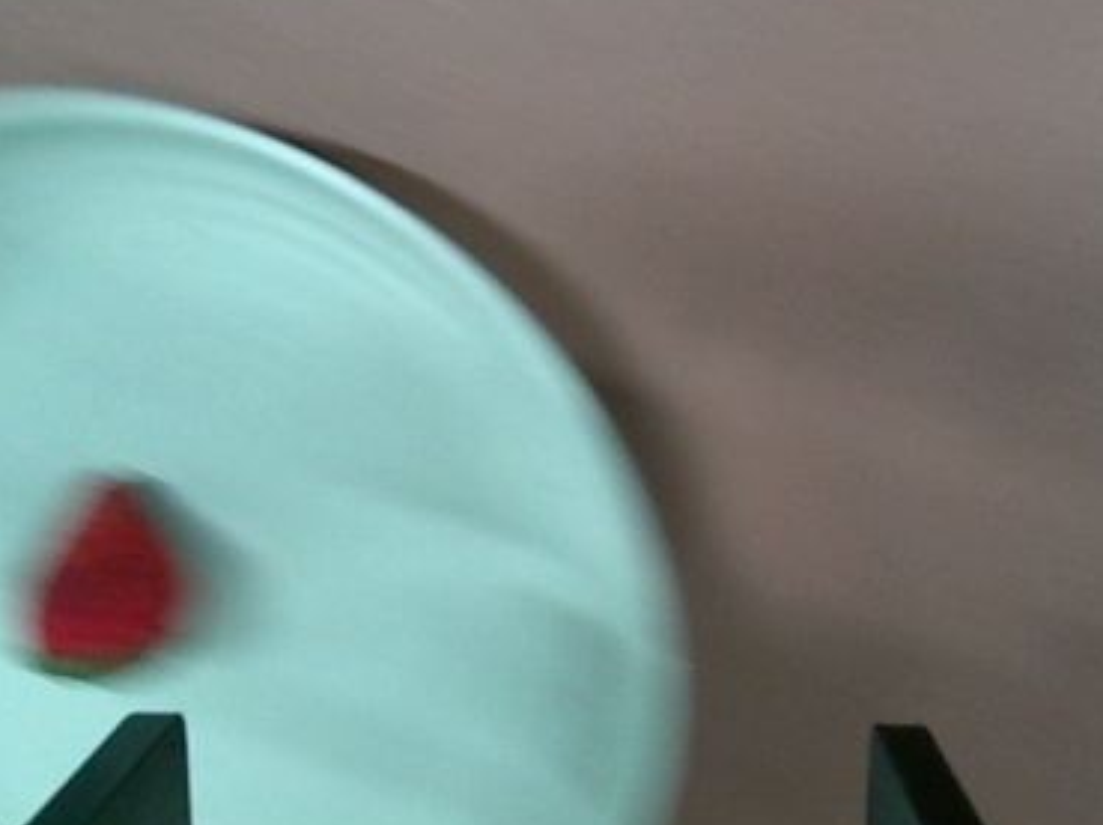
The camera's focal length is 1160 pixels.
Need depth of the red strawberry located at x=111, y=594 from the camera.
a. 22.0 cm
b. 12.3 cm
a
